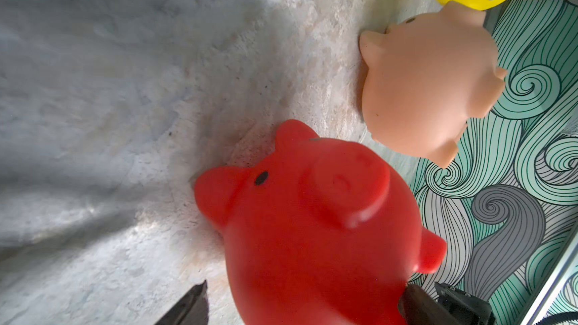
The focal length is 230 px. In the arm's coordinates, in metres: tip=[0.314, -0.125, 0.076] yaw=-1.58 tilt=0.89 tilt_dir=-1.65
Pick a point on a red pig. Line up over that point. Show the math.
Red pig: at (316, 216)
Going straight down, the gripper lands at: (303, 291)
Gap right in the image: about 0.008 m
Gap up in the image: about 0.035 m
Image right, in the arm's axes = (cos(yaw), sin(yaw)) = (cos(-1.58), sin(-1.58)) = (-0.009, -1.000)
Image up, in the arm's axes = (-sin(yaw), cos(yaw)) = (1.000, -0.009)
Move = gap right * image right + gap up * image up = 0.008 * (-0.009, -1.000) + 0.035 * (1.000, -0.009) = (0.035, -0.008) m
Target = tip + move = (0.314, -0.125) + (0.035, -0.008) = (0.349, -0.133) m
Length of the move = sqrt(0.035^2 + (-0.008)^2) = 0.036 m
Lined up before moving (within 0.02 m)? 0.036 >= 0.02, so no
